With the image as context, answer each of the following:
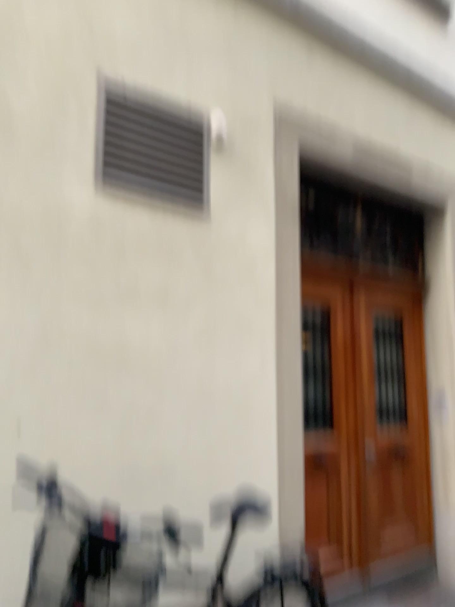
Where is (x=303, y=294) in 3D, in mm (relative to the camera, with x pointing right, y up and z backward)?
(497, 51, -3404)

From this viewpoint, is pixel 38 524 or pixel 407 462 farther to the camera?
pixel 407 462

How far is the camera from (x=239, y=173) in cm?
271

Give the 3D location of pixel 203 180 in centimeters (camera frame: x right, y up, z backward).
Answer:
(-12, 61, -257)

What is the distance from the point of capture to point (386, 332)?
3.89m

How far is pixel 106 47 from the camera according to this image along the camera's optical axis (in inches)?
90.6

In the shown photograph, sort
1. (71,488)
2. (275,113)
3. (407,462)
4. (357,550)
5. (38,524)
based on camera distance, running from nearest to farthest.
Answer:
(38,524)
(71,488)
(275,113)
(357,550)
(407,462)

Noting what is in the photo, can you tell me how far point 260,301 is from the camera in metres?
2.73

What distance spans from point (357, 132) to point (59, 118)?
201 centimetres

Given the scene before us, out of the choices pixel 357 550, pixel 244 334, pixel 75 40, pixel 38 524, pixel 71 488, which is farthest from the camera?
pixel 357 550

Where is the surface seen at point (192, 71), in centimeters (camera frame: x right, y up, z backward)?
(-18, 116, -259)

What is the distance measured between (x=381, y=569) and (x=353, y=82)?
3278 mm

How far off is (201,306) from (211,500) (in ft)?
3.01

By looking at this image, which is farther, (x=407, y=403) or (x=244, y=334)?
(x=407, y=403)

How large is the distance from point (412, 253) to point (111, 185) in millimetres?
2981

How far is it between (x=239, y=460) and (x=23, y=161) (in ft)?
5.50

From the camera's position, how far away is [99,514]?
154cm

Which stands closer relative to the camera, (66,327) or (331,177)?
(66,327)

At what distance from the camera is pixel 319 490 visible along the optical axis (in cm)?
331

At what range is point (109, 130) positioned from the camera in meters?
2.29

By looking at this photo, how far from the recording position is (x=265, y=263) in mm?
2770

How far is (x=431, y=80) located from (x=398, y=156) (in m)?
0.78

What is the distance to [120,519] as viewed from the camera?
6.90ft
